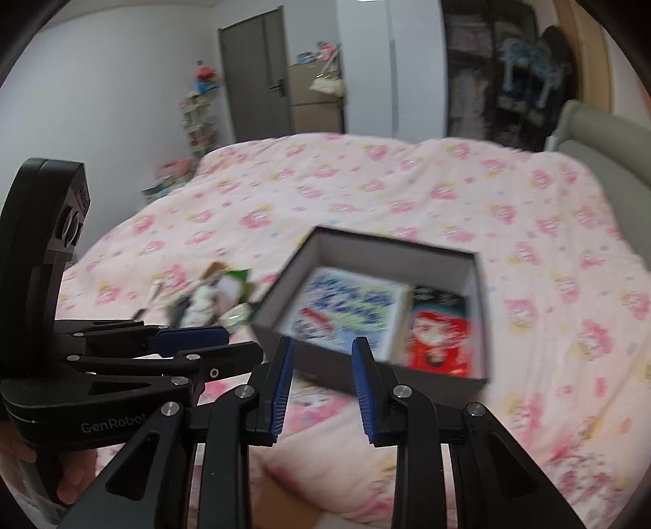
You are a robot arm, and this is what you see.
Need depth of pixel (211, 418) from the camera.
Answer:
0.062 m
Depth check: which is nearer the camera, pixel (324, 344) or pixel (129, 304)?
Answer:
pixel (324, 344)
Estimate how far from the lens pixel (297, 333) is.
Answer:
0.350 m
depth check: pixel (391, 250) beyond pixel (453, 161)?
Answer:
nope
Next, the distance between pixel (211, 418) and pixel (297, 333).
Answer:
0.290 m
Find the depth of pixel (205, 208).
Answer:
0.750 m
